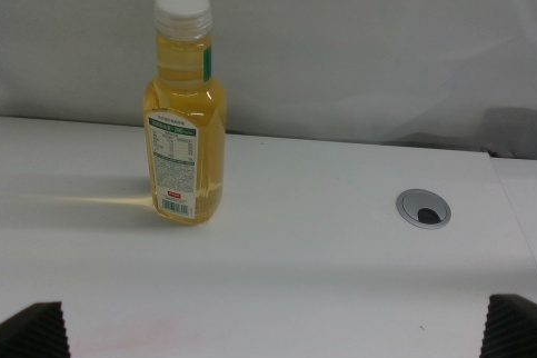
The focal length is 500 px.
If the photo were rotated 180 degrees, which side of the bottle at (x=186, y=96) would the round grommet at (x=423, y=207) be on, right or left?
Left.
Is the bottle at (x=186, y=96) neither right of the centre nor in the exact middle of the photo?
Yes.
In top-left-origin pixel coordinates, would checking whether the y of the bottle at (x=186, y=96) exceeds the y of the round grommet return true?
No.
Swinging the camera to the left, is the round grommet lost from view earlier or later than the middle of the current shot?
Earlier.
